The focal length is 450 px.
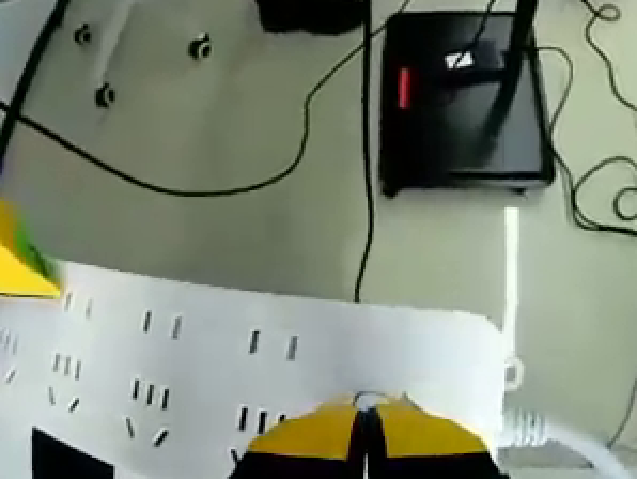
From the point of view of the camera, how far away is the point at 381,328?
0.131 metres

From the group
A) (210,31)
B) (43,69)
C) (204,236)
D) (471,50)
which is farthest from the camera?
(43,69)

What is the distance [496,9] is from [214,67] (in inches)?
29.66

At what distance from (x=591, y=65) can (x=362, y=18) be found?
1.894 ft

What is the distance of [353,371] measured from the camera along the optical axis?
12.9cm

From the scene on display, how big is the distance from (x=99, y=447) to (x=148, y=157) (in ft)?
3.552

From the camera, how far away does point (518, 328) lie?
2.618 ft

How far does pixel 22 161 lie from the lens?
1280 mm

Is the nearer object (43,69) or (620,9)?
(620,9)

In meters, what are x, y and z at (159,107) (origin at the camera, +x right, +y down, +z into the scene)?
(-0.442, -0.349, 1.143)

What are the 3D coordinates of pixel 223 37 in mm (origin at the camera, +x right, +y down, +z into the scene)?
(-276, -555, 1149)

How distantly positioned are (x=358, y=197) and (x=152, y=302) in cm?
82.8

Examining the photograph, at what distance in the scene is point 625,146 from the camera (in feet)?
2.671

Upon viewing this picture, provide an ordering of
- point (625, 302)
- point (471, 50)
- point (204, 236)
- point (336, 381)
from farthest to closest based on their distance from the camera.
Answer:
1. point (204, 236)
2. point (471, 50)
3. point (625, 302)
4. point (336, 381)

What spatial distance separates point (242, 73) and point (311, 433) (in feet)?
3.706

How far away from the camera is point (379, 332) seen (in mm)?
131

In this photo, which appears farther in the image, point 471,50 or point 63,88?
point 63,88

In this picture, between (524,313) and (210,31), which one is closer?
(524,313)

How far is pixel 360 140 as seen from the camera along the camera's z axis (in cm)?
98.4

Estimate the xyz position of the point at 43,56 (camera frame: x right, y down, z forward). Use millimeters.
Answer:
(-1057, -652, 1368)

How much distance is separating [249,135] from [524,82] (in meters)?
0.645

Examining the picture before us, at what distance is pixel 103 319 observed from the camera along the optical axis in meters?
0.153

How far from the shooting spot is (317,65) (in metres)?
1.052
